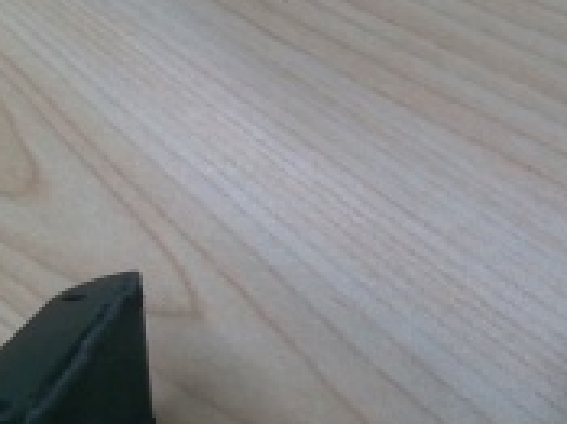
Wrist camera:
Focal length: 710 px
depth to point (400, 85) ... 14.0 cm
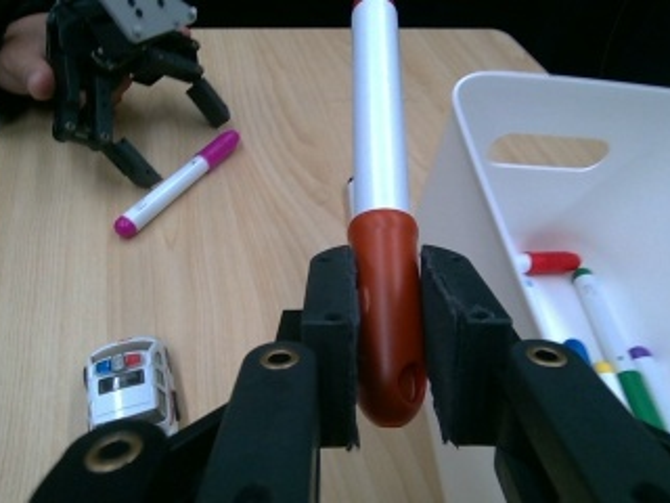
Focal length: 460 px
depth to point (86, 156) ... 37.0 cm
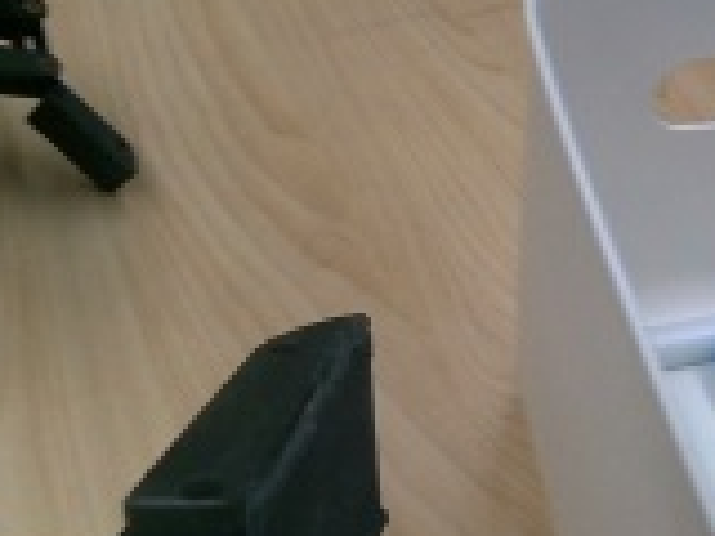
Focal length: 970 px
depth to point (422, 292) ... 35.9 cm
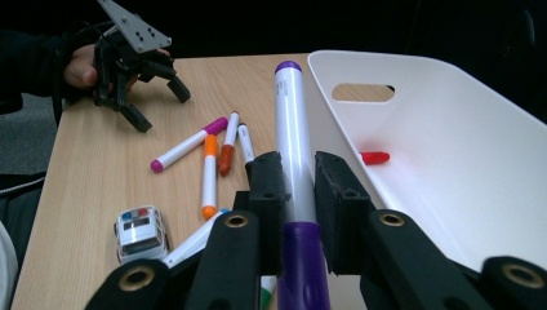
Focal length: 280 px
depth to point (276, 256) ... 7.4 cm
